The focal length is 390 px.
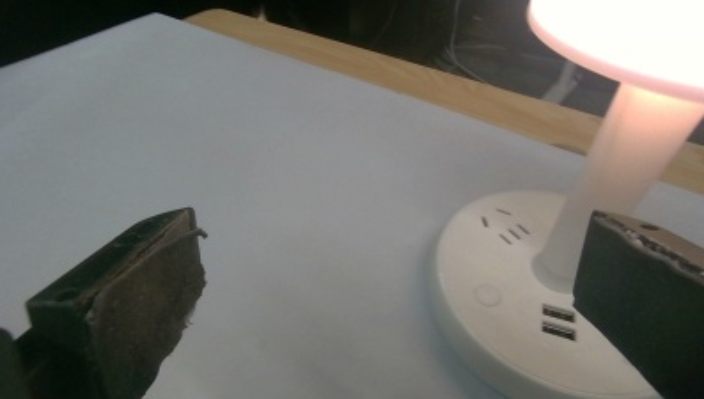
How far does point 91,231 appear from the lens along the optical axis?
249 millimetres

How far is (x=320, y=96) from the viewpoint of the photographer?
360 mm

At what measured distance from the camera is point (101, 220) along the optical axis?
0.255 m

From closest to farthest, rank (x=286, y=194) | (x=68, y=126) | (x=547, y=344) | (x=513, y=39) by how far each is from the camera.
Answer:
(x=547, y=344) → (x=286, y=194) → (x=68, y=126) → (x=513, y=39)

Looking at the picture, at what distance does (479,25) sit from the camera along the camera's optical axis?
168.5 cm

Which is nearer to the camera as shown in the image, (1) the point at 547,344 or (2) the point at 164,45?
(1) the point at 547,344

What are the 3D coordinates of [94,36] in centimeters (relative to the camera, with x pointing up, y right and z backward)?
(20.7, -32.6, -48.2)

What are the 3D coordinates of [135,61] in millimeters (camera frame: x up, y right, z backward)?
(155, -242, -427)

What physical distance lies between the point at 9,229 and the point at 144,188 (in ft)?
0.283

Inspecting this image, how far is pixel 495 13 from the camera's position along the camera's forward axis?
163.6cm

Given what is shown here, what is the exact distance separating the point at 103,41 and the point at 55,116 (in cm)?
17.1

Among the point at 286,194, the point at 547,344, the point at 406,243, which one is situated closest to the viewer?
the point at 547,344

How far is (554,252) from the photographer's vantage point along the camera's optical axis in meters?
0.171

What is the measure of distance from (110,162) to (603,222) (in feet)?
1.078

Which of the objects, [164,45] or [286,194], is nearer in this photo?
[286,194]

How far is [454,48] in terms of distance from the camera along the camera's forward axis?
1770mm

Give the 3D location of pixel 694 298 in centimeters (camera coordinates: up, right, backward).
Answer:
(-1.7, 5.7, -6.5)

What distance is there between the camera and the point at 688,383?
0.216 ft

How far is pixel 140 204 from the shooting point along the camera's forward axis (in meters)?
0.265

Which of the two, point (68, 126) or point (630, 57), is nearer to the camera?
point (630, 57)

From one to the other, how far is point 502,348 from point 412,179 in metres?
0.141

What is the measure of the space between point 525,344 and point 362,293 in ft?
0.279

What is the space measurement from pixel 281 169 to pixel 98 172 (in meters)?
0.141
